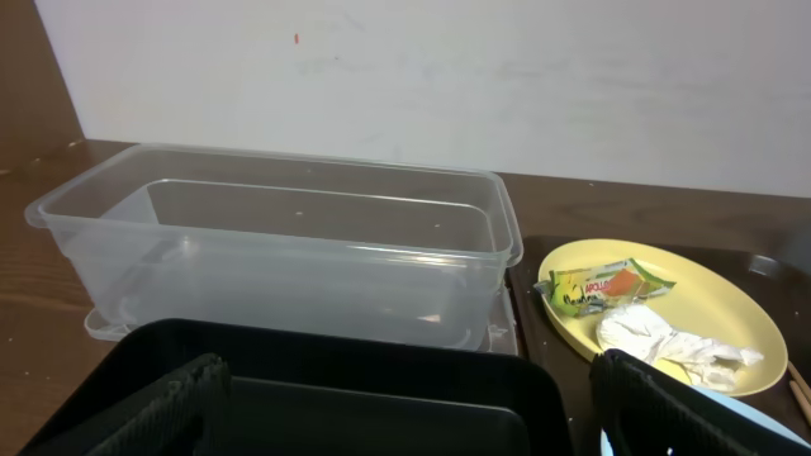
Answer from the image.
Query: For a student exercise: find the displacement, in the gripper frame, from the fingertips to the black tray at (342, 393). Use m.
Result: left 0.044, down 0.149, forward 0.129
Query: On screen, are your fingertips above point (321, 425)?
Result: yes
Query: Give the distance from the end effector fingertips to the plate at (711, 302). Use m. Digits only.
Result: 0.383
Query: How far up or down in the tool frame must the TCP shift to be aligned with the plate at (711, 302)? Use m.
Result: down 0.147
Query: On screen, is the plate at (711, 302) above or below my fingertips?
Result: above
